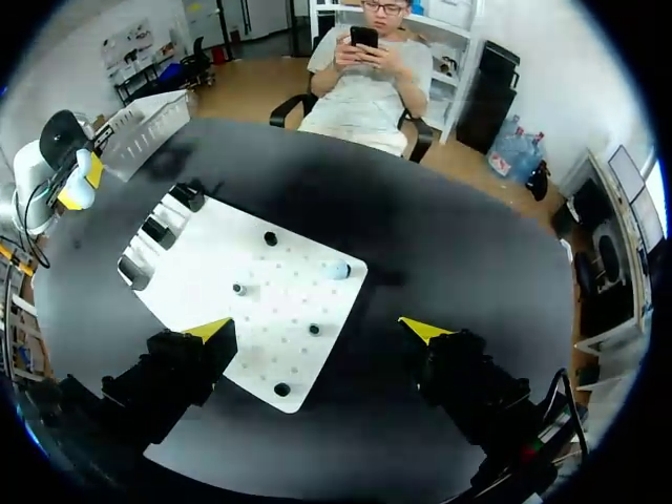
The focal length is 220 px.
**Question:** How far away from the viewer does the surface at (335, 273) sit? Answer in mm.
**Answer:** 206 mm

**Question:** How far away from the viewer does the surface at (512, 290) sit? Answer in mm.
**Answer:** 198 mm

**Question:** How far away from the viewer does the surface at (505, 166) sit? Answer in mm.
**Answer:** 1207 mm

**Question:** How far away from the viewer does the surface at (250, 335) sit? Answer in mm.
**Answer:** 182 mm

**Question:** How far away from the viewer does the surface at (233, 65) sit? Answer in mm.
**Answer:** 2728 mm

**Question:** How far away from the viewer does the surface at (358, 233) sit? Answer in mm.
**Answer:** 237 mm

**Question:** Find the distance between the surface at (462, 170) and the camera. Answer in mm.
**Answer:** 1341 mm

